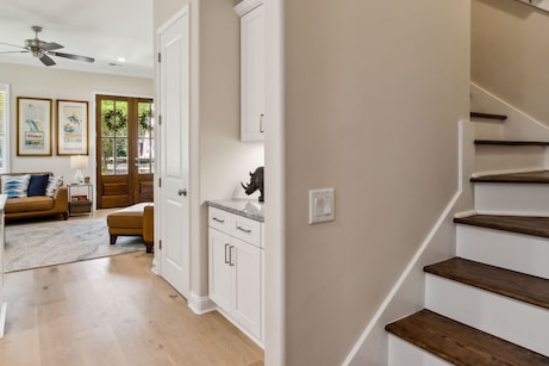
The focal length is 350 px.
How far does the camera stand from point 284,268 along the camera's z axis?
1216 millimetres

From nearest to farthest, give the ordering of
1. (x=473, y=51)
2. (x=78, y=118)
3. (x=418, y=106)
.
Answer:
1. (x=418, y=106)
2. (x=473, y=51)
3. (x=78, y=118)

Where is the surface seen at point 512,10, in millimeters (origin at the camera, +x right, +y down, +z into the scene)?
(1718, -1250, 2469)

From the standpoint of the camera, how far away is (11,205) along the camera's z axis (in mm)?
5606

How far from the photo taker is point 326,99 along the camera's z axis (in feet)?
4.11

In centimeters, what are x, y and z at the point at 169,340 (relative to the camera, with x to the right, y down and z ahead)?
(-70, 104, 243)

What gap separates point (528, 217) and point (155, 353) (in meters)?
2.24

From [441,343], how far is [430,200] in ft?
1.96

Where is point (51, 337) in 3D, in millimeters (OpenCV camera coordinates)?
(-1505, 1036, 2444)

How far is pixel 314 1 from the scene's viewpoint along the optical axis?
120cm

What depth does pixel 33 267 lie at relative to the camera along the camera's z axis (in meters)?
3.82

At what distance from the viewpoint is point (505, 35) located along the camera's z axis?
252cm

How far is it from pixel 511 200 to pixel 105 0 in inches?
172

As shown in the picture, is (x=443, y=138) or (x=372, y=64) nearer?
(x=372, y=64)

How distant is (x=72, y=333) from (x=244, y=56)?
2.37 m

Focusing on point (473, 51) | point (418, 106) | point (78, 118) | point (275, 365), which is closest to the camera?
point (275, 365)

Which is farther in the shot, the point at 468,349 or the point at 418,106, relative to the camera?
the point at 418,106

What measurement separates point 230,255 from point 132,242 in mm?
2900

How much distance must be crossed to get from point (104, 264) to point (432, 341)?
3609 millimetres

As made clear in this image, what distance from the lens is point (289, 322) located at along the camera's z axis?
48.9 inches

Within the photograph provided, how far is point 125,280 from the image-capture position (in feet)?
11.4

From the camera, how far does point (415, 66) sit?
4.99ft

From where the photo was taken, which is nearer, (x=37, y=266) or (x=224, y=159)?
(x=224, y=159)
